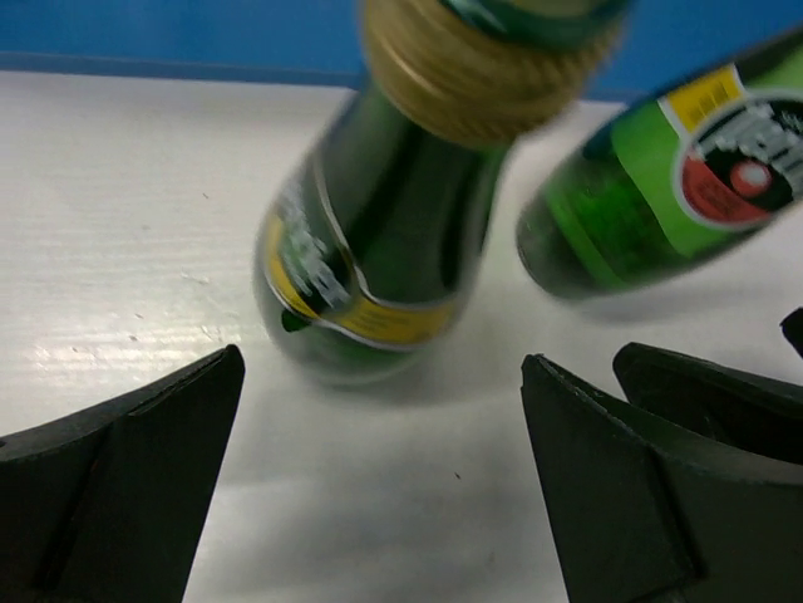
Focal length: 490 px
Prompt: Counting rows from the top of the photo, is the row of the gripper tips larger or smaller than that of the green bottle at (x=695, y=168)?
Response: Larger.

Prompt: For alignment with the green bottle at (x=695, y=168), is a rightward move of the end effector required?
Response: Yes.

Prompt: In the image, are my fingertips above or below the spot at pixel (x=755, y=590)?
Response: Above.

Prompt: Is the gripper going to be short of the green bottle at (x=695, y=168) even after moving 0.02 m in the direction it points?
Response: Yes.

